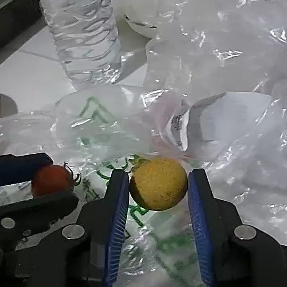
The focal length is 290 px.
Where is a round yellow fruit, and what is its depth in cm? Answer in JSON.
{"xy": [159, 182], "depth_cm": 11.7}
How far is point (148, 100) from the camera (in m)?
0.19
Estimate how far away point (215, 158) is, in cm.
14.9
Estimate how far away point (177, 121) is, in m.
0.16
